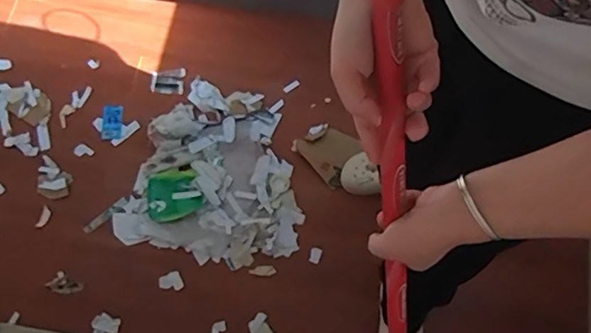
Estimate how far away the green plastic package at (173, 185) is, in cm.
129.3
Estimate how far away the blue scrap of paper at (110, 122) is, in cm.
137.5
